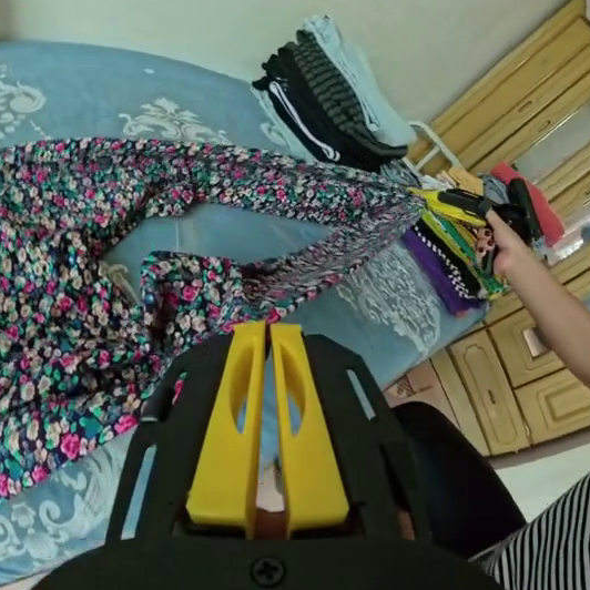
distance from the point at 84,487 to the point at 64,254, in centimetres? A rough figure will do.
25 centimetres.
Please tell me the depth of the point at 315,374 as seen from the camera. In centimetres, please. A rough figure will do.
10 centimetres.
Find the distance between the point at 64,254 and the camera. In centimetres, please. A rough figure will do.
29 centimetres.
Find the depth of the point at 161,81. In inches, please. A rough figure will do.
26 inches.
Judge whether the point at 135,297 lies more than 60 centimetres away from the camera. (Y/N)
N.
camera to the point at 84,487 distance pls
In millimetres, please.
204 millimetres.
